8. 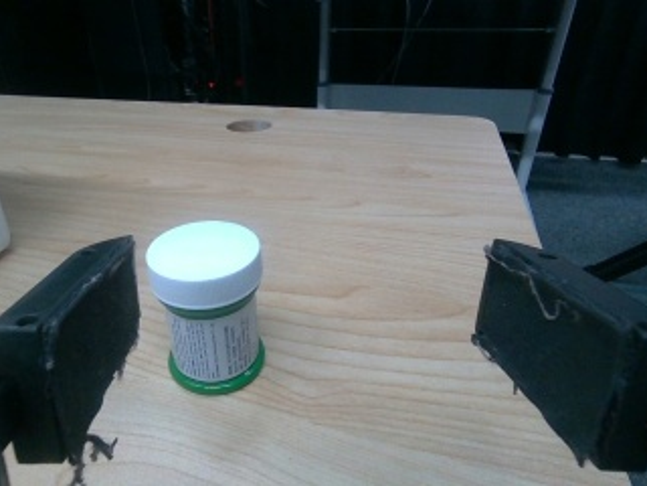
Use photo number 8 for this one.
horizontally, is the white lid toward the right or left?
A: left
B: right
A: left
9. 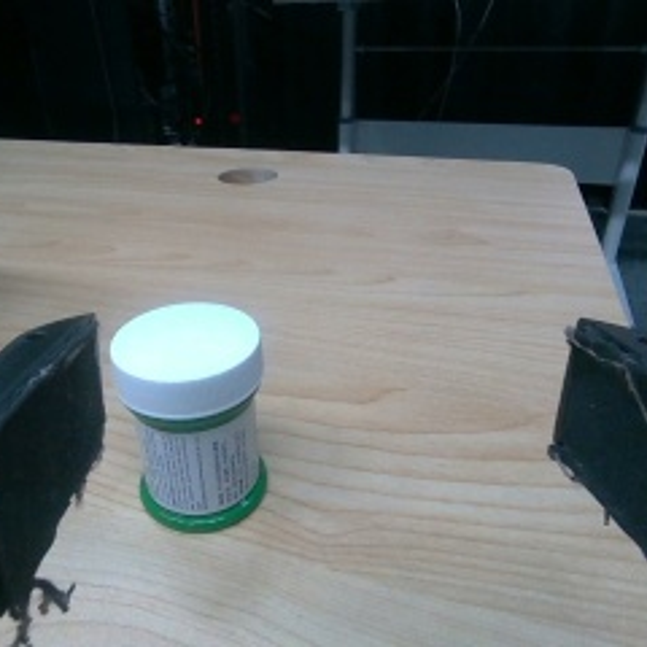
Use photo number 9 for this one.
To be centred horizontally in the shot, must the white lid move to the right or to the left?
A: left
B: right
B: right
